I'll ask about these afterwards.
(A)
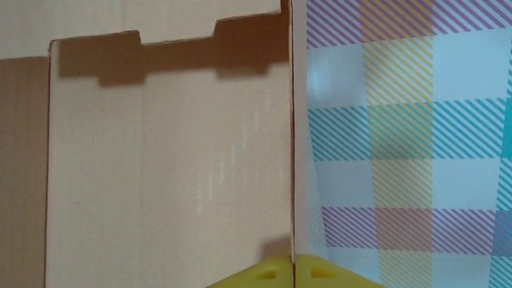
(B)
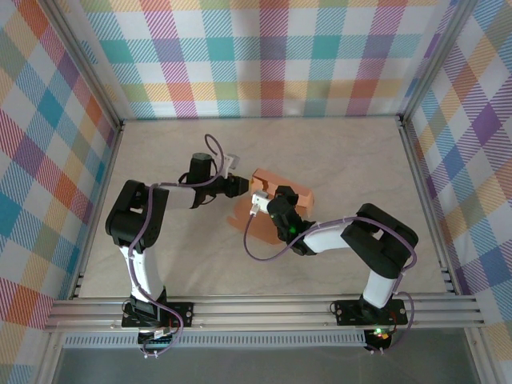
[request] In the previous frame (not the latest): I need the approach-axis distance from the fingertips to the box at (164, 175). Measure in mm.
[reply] 45 mm or so.
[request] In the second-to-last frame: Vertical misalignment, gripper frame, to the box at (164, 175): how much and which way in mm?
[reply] Approximately 2 mm up.
